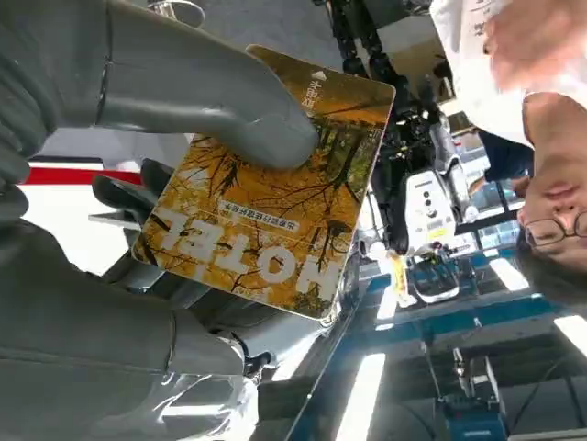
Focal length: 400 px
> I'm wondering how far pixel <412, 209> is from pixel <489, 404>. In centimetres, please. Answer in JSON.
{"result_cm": 106}
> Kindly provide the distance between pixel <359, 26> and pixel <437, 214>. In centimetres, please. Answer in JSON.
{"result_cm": 107}
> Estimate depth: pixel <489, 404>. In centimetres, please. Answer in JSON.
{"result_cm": 195}
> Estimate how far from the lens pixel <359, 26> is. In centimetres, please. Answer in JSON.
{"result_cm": 208}
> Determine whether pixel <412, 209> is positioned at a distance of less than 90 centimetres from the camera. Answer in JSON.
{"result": false}
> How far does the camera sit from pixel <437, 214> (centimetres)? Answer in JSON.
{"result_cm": 191}
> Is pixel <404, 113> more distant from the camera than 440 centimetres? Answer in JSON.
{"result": false}
